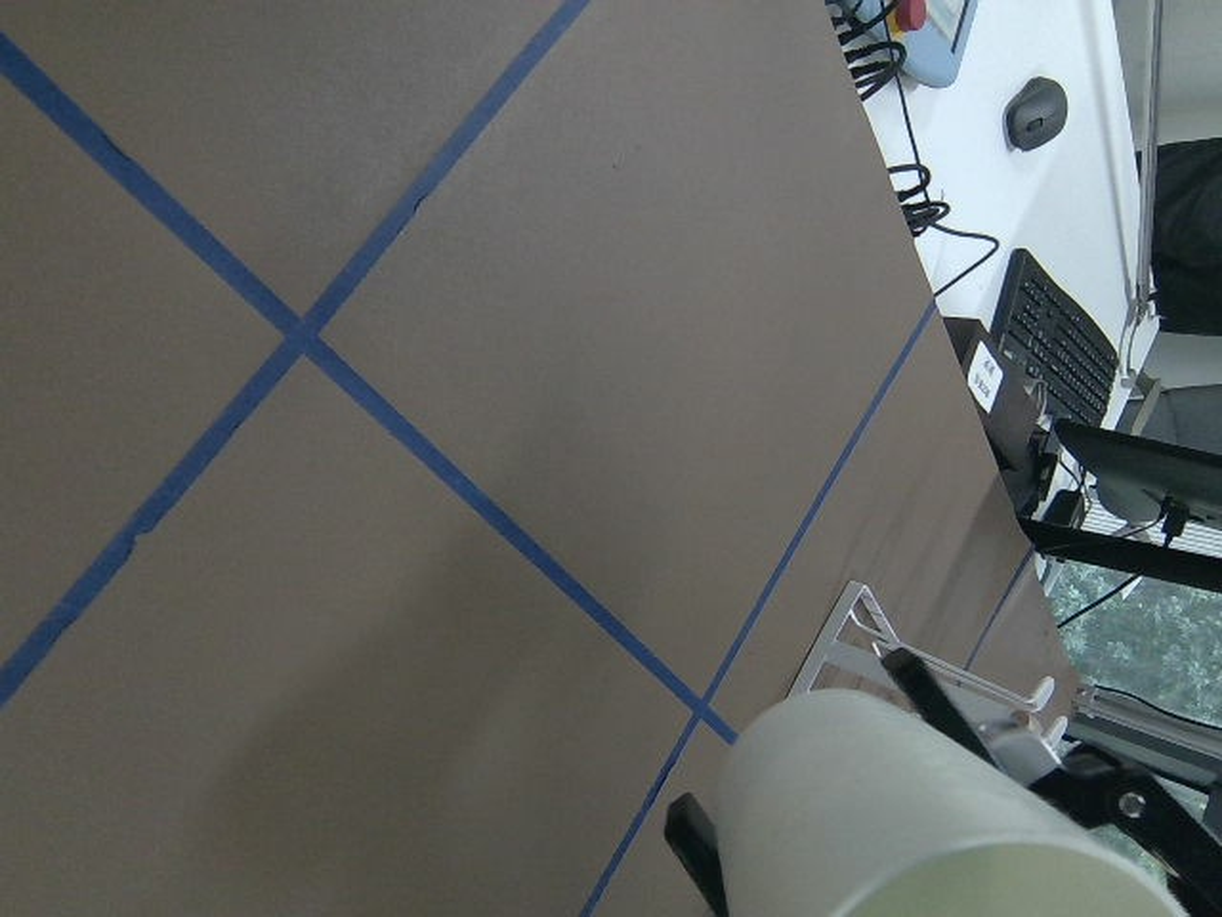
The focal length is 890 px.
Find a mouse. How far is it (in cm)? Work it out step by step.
Position in the image: (1037, 113)
Edge pixels: (1010, 141), (1062, 88)
Span in the image = sqrt((1062 - 1010)**2 + (141 - 88)**2) = 74 px
True span ~ 8.9 cm
Depth = focal length * true span / span in the image = 890 * 8.9 / 74 = 107.0 cm
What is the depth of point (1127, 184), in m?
1.319
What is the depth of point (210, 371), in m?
0.352
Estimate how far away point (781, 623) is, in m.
0.683
